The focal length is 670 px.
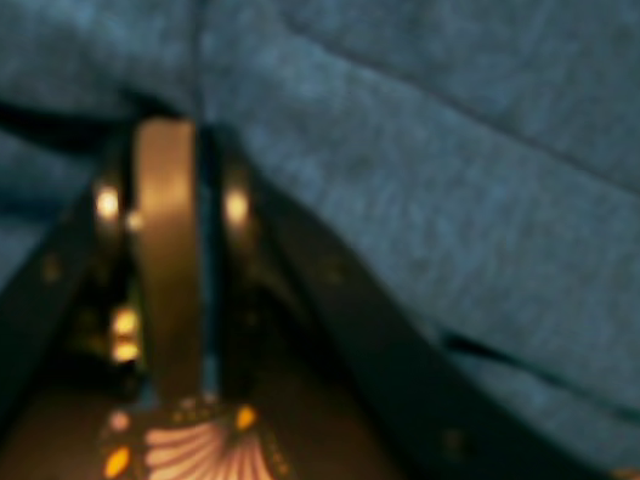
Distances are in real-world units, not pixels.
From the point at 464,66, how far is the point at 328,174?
0.040 m

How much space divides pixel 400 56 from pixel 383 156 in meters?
0.022

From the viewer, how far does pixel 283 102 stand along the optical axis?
0.117 metres

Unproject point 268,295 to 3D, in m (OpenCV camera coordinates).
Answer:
(-0.007, 0.007, 0.085)

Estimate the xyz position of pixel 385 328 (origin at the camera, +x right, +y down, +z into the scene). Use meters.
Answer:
(0.006, 0.009, 0.074)

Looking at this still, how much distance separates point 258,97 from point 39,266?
52 millimetres

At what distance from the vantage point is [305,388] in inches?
3.15

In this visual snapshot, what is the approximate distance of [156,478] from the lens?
131 mm

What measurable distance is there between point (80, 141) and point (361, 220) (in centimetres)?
5.3

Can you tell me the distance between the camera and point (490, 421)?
0.065 m

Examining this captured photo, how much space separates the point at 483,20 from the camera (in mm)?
142

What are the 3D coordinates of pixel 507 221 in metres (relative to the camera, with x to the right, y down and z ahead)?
(0.035, -0.004, 0.140)

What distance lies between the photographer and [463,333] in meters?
0.140

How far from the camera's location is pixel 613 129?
155mm

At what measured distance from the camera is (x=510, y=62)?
146mm

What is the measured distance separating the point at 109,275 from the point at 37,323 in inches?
0.72

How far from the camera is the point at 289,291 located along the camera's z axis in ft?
0.267

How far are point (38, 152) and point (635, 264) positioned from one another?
0.411 ft
